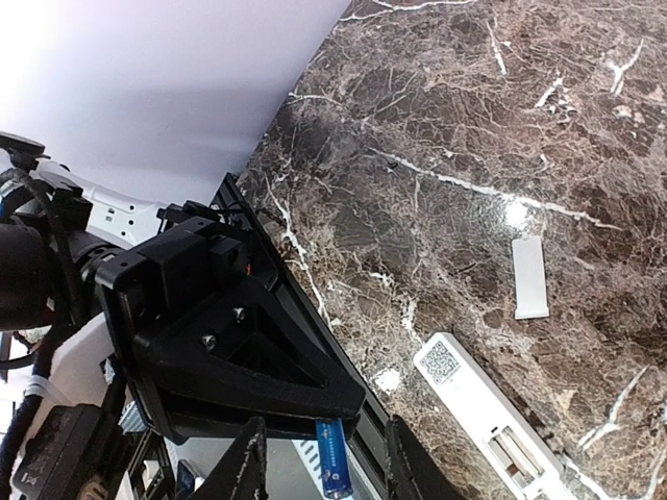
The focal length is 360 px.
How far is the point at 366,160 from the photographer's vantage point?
39.9cm

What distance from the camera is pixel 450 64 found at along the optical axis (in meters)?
0.338

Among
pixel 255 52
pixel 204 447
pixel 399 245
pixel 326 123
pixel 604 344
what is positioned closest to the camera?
pixel 604 344

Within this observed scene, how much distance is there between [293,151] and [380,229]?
226 mm

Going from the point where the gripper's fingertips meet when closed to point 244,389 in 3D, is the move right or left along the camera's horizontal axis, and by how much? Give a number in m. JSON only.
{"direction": "left", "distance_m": 0.029}

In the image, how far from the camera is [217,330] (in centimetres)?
13.6

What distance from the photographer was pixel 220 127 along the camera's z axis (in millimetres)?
601

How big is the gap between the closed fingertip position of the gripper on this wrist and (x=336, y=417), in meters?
0.032

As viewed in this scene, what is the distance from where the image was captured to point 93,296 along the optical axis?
14.7 cm

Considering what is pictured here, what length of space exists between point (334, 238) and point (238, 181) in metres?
0.299

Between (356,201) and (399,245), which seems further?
(356,201)

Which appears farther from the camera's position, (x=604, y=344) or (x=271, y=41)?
(x=271, y=41)

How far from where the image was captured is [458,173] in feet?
1.006

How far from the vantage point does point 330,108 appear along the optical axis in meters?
0.476

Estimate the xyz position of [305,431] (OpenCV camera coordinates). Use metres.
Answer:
(-0.007, 0.072, 0.130)

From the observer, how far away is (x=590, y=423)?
0.176m

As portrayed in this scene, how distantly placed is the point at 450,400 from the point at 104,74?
64.6cm

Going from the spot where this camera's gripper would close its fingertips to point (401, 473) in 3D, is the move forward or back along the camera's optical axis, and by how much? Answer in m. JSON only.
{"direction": "back", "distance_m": 0.020}

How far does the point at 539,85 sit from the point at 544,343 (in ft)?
0.726

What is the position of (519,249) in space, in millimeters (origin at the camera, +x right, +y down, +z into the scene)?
(151, -1, 247)

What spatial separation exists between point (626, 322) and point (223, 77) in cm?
62.9

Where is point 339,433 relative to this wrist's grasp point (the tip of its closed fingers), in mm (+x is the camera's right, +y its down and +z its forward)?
(5, 16, 27)

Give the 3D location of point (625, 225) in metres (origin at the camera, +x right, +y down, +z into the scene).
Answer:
(0.214, -0.018, 0.190)

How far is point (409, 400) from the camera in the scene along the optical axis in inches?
11.32

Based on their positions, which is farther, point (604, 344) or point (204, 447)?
point (204, 447)

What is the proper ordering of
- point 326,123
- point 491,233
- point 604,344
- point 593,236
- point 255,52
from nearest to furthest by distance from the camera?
point 604,344, point 593,236, point 491,233, point 326,123, point 255,52

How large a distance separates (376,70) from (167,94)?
0.352 meters
